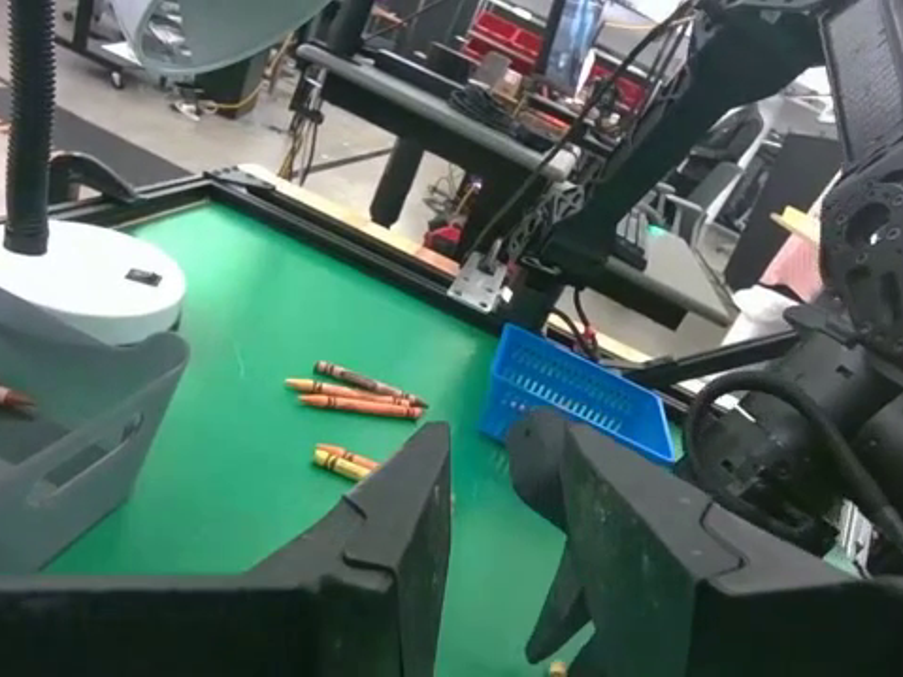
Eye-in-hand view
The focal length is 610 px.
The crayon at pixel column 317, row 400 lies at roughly 41.8 centimeters from the camera.
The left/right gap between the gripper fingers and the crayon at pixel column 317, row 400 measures 10.4 centimeters to the left.
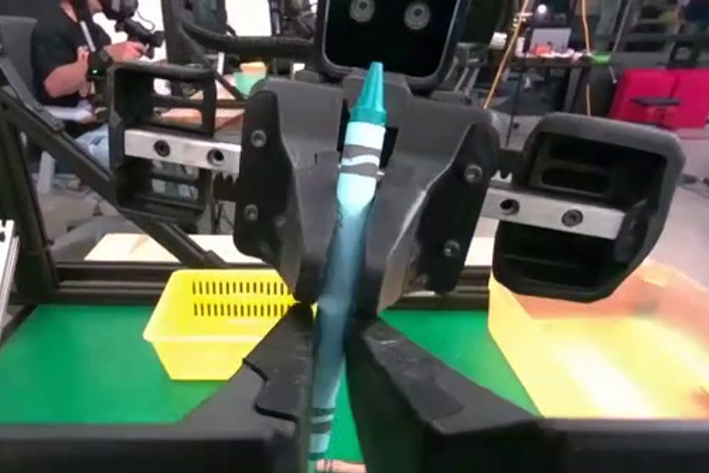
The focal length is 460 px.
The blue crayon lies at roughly 10.7 centimeters from the camera.
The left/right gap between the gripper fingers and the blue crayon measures 0.6 centimeters to the right.
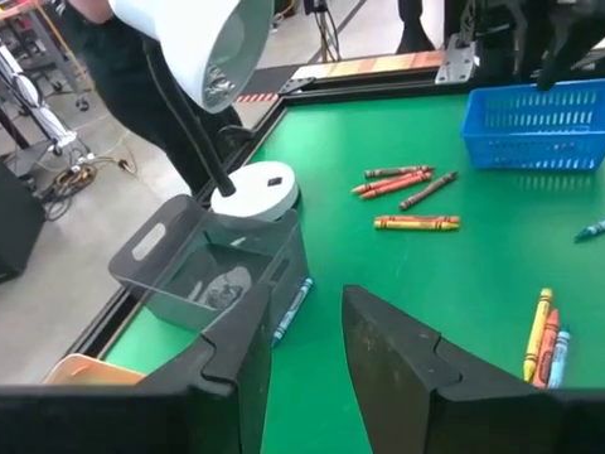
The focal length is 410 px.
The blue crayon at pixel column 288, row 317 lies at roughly 42.5 centimeters from the camera.
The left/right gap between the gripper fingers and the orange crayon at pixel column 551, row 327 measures 22.0 centimeters to the right.
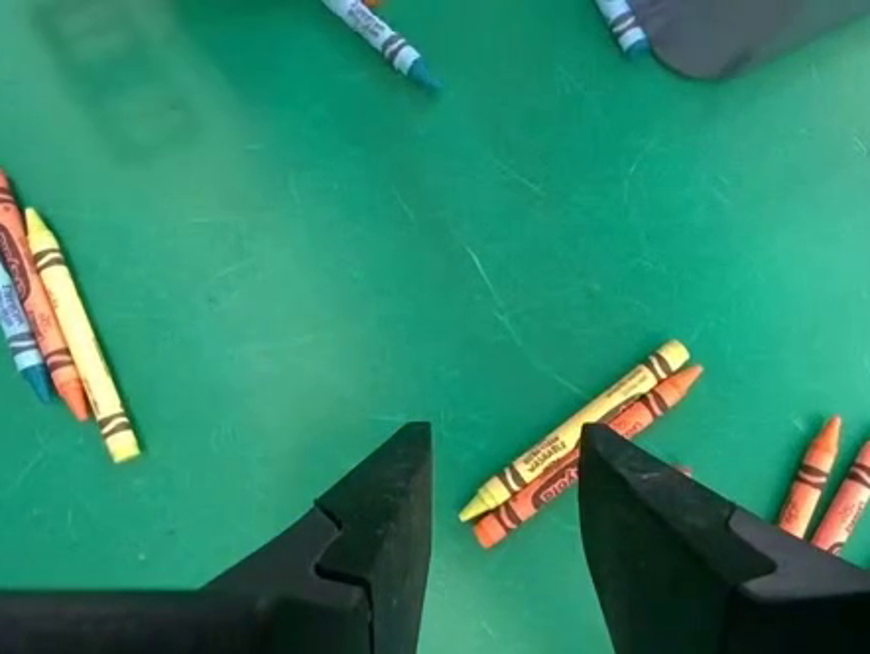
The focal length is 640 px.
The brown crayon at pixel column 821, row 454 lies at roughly 20.9 centimeters from the camera.
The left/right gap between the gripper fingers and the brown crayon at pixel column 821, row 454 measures 10.9 centimeters to the right.
